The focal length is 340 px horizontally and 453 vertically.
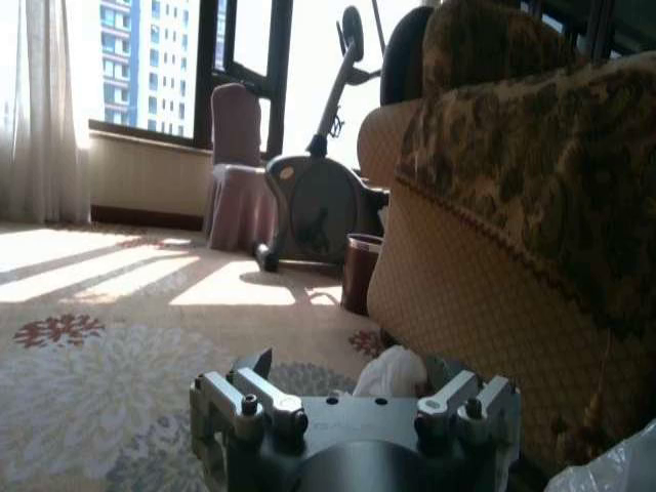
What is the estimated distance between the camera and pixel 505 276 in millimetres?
809

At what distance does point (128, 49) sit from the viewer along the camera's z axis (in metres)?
2.450

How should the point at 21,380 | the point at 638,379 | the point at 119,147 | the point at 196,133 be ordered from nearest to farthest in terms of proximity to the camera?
the point at 638,379, the point at 21,380, the point at 119,147, the point at 196,133

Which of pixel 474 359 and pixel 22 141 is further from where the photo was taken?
pixel 22 141

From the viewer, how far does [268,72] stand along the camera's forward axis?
111.10 inches

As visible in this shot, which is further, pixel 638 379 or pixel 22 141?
pixel 22 141

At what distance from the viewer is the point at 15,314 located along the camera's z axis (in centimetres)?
105.1

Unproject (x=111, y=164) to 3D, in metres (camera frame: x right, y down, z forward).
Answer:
(-1.584, -0.459, 2.383)

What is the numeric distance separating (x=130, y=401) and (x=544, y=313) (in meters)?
0.942

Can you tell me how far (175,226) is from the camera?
2.590 m

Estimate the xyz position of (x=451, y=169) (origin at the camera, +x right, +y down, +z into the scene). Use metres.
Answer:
(0.281, -0.141, 0.780)

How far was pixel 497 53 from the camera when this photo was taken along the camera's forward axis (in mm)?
1049

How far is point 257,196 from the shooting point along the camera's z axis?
228.1cm

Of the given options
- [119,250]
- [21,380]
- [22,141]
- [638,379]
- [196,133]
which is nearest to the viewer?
[638,379]

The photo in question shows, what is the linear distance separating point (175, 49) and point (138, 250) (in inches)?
53.06

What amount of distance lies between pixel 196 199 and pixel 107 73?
903 millimetres

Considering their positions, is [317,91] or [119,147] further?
[317,91]

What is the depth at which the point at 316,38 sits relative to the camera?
9.702 feet

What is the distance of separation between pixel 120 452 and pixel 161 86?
2466 millimetres

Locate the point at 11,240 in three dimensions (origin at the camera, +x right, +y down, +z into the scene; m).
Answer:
(-1.651, -0.035, 1.714)

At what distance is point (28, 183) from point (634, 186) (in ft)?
9.414

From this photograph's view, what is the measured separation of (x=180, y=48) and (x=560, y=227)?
9.247 feet

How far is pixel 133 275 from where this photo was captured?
59.95 inches
